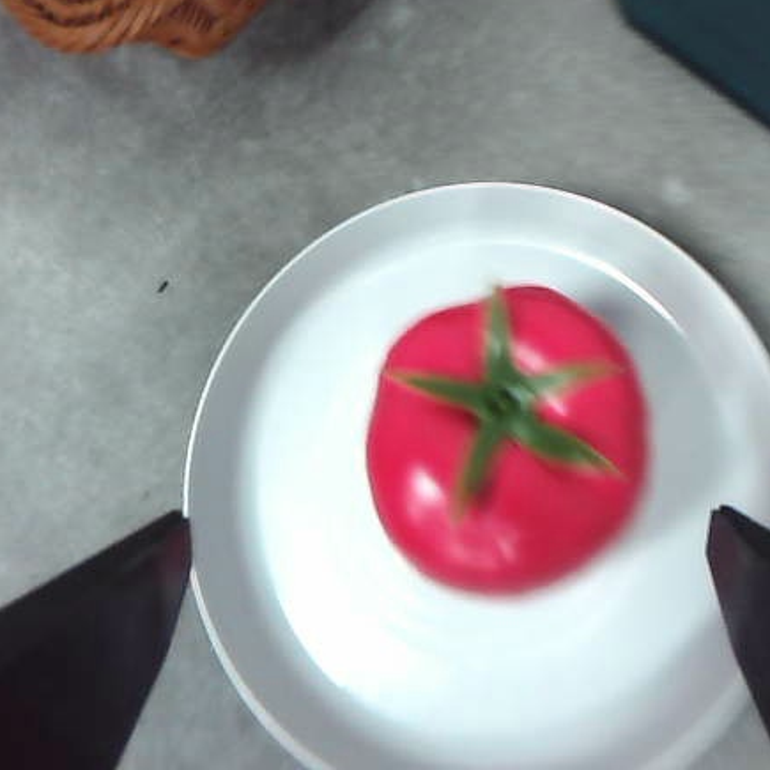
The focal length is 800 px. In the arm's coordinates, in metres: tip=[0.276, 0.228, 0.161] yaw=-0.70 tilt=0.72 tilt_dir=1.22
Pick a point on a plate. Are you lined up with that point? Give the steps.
Plate: at (296, 454)
Spot straight below the gripper: (542, 556)
Offset right in the picture ≈ -0.089 m
Offset up in the picture ≈ 0.035 m
Picture right, in the arm's axes = (cos(yaw), sin(yaw)) = (cos(-0.70), sin(-0.70)) = (0.765, -0.644)
Picture up, in the arm's axes = (-sin(yaw), cos(yaw)) = (0.644, 0.765)
Move = offset right * picture right + offset up * picture up = -0.089 * (0.765, -0.644) + 0.035 * (0.644, 0.765) = (-0.046, 0.084) m
Target = tip + move = (0.276, 0.228) + (-0.046, 0.084) = (0.230, 0.312) m
Length of the move = sqrt((-0.046)^2 + 0.084^2) = 0.096 m
Lined up (within 0.02 m)? 0.096 >= 0.02, so no
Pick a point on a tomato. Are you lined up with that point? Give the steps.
Tomato: at (507, 438)
Spot straight below the gripper: (542, 556)
Offset right in the picture ≈ -0.006 m
Offset up in the picture ≈ 0.027 m
Picture right, in the arm's axes = (cos(yaw), sin(yaw)) = (cos(-0.70), sin(-0.70)) = (0.765, -0.644)
Picture up, in the arm's axes = (-sin(yaw), cos(yaw)) = (0.644, 0.765)
Move = offset right * picture right + offset up * picture up = -0.006 * (0.765, -0.644) + 0.027 * (0.644, 0.765) = (0.013, 0.025) m
Target = tip + move = (0.276, 0.228) + (0.013, 0.025) = (0.289, 0.253) m
Length of the move = sqrt(0.013^2 + 0.025^2) = 0.028 m
Lined up (within 0.02 m)? 0.028 >= 0.02, so no
